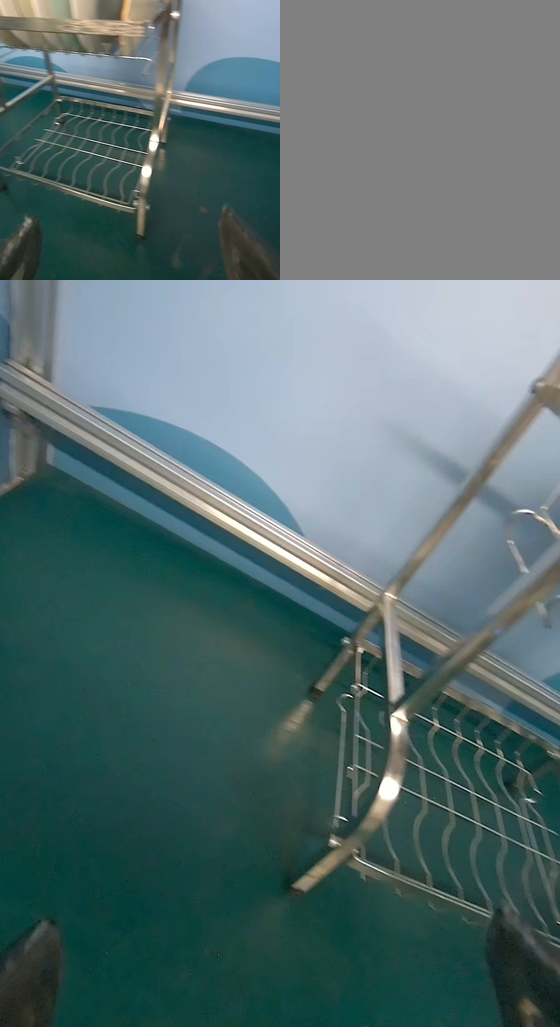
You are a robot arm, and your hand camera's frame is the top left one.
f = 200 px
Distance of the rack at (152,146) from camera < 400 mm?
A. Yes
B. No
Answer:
A
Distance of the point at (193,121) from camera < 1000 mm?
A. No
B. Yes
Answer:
B
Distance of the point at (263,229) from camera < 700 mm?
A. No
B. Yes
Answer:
B
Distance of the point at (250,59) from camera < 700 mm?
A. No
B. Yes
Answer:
B
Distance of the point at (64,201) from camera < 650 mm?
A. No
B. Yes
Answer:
B
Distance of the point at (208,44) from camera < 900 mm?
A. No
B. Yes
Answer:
B
